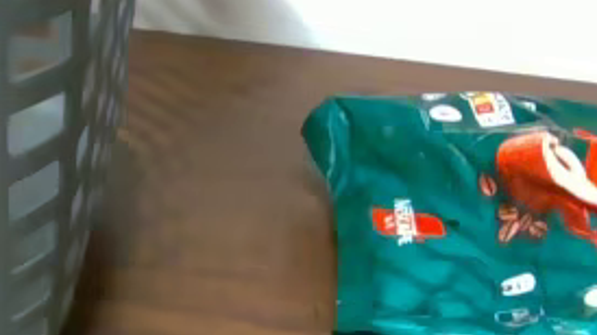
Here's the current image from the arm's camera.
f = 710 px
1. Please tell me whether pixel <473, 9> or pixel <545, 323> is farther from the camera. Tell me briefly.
Farther: pixel <473, 9>
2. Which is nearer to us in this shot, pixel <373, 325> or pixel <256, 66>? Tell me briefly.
It's pixel <373, 325>.
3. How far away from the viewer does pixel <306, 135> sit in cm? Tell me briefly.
The camera is 40.0 centimetres from pixel <306, 135>.
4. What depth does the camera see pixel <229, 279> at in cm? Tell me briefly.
35.4 centimetres or so.
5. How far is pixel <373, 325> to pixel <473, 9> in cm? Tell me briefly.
I get 41.0 centimetres.
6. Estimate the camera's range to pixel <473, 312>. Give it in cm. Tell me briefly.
Roughly 27.8 centimetres from the viewpoint.
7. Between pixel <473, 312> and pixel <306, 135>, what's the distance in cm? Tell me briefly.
approx 15.5 centimetres
